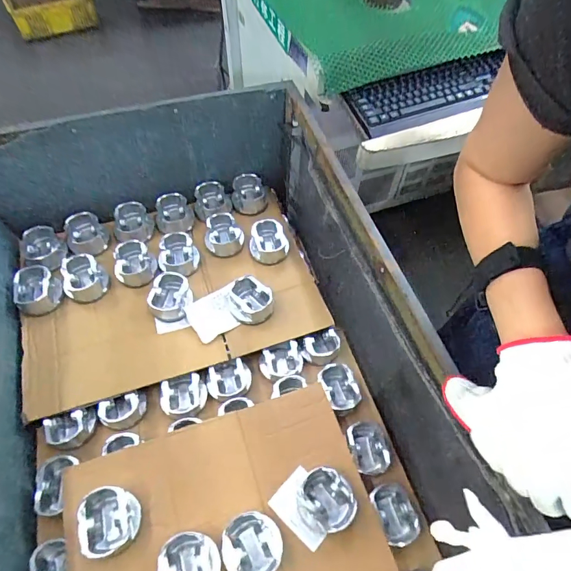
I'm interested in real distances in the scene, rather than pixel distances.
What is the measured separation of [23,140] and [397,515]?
1002mm

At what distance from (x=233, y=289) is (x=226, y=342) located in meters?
0.12

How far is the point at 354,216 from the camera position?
72.3 cm

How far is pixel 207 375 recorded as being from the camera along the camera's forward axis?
87.0 cm

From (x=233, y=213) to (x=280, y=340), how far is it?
0.39 meters

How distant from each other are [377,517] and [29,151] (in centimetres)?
95.6

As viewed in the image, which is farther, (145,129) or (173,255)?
(173,255)

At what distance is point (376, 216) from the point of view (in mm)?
1617

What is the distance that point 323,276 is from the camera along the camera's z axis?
41.41 inches

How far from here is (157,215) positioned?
1023 mm

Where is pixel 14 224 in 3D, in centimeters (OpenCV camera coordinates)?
(-62.0, -13.9, 92.7)

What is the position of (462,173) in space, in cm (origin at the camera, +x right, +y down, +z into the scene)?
(17.6, -11.2, 40.4)

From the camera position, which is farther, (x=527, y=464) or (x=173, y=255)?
(x=173, y=255)

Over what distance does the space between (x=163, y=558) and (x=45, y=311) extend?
1.836ft

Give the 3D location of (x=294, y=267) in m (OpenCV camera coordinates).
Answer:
(0.022, -0.046, 0.999)

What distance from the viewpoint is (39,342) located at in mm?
850

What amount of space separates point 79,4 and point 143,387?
81.21 inches

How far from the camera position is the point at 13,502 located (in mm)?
699

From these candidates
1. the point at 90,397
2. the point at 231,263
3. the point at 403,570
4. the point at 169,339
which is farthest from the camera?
the point at 231,263

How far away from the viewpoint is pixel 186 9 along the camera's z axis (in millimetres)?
2378

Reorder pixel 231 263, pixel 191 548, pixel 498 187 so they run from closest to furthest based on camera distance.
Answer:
pixel 498 187, pixel 191 548, pixel 231 263

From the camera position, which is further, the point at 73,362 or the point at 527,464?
the point at 73,362

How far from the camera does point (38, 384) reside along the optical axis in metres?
0.81
